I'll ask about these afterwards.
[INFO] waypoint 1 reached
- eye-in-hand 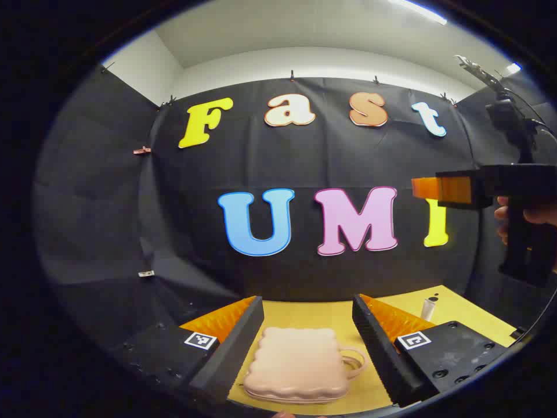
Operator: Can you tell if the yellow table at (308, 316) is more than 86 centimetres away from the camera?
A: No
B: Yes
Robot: A
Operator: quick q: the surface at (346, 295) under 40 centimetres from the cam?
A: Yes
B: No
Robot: B
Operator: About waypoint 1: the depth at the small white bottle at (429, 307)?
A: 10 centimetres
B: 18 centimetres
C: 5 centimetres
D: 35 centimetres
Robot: D
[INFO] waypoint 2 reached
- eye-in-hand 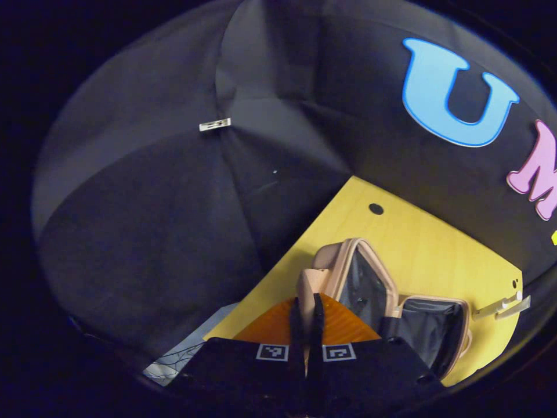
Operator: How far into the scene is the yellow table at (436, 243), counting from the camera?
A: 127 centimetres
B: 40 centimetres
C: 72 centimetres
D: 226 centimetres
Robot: B
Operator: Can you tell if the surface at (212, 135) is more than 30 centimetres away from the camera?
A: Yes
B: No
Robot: A
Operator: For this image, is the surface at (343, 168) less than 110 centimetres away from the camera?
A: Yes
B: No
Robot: A
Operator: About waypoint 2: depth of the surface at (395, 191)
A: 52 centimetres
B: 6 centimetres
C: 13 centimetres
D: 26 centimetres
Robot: A
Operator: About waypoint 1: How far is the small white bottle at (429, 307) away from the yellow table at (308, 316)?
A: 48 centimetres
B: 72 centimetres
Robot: A
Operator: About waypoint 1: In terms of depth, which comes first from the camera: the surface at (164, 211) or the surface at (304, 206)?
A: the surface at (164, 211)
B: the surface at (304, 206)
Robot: B
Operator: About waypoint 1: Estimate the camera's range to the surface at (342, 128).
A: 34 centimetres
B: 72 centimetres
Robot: B
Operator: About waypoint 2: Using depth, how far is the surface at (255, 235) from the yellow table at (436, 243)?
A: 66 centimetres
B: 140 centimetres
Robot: A
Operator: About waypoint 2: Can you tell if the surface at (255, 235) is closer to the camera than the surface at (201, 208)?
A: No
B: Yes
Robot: A
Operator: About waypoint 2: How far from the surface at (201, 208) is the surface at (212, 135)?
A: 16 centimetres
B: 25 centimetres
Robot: B
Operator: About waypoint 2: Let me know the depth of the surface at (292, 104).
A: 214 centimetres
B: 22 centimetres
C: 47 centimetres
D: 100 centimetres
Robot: C
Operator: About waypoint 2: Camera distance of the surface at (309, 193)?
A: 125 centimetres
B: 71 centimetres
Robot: B
